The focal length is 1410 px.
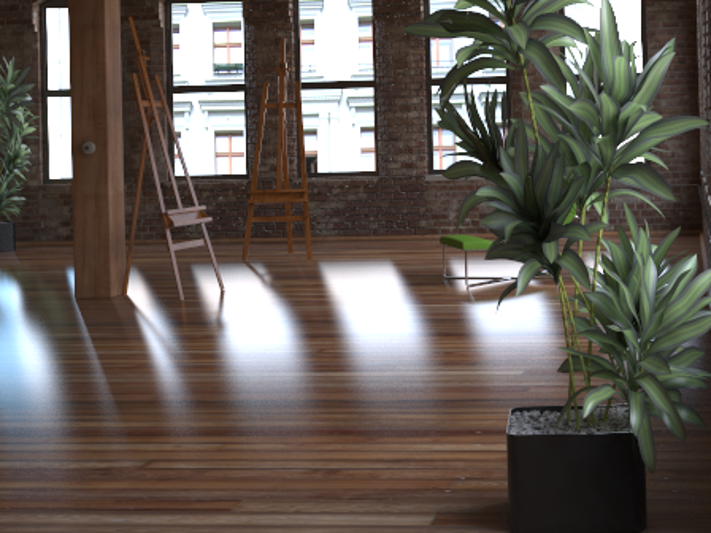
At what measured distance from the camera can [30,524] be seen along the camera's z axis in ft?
15.9

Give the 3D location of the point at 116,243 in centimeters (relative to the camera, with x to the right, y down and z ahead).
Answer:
(-181, -19, 1110)

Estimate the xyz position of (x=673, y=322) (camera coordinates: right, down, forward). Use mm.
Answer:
(958, 174, 4217)

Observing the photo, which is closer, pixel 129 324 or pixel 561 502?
pixel 561 502

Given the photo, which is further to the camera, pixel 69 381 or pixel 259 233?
pixel 259 233

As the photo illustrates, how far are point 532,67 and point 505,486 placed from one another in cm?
1042

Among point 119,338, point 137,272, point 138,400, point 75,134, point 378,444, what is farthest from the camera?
point 137,272

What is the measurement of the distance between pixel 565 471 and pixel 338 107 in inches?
454

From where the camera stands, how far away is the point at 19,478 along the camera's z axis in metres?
5.49

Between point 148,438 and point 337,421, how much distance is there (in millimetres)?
782

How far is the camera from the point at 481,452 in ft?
18.0

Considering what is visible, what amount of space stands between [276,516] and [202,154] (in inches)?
453

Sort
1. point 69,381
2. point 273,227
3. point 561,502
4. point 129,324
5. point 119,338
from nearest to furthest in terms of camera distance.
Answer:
1. point 561,502
2. point 69,381
3. point 119,338
4. point 129,324
5. point 273,227

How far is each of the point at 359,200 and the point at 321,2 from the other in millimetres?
2245

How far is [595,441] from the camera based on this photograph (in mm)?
4316

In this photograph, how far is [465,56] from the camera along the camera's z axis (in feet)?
13.5

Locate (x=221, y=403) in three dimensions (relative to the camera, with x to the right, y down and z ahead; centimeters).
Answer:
(-60, 62, 671)

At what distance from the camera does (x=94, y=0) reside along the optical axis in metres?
10.8

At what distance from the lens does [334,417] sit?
246 inches

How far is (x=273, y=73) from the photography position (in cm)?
1556

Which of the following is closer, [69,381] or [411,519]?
[411,519]

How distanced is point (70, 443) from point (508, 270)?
20.8 feet

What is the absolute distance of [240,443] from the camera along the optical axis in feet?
19.2
